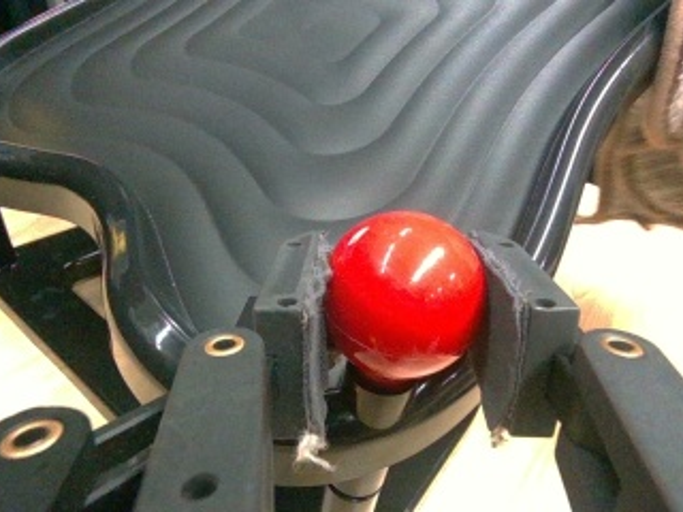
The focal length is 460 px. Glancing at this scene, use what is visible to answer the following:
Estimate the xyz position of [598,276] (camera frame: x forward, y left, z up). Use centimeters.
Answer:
(36.7, -20.8, -1.6)

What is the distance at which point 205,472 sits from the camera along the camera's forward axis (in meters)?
0.050

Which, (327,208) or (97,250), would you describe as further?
(97,250)

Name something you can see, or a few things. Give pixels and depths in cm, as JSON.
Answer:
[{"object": "red ball knob", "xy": [406, 291], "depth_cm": 8.2}]

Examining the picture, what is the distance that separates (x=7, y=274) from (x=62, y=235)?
0.045 m

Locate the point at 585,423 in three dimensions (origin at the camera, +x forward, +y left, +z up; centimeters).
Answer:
(6.6, -3.5, -2.4)

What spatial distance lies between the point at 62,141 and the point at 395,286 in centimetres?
19.3

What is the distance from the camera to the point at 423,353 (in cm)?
8.2

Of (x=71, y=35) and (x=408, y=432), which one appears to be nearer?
(x=408, y=432)

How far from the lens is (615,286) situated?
35.7 cm

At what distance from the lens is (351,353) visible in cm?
8.7

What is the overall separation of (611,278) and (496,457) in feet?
0.721

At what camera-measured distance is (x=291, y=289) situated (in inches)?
3.09

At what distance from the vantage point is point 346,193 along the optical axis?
0.602 feet

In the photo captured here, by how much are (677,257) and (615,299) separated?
0.126 metres

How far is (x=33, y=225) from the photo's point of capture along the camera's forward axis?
32.7 cm

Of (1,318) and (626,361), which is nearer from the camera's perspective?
(626,361)

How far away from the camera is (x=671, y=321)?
329 mm
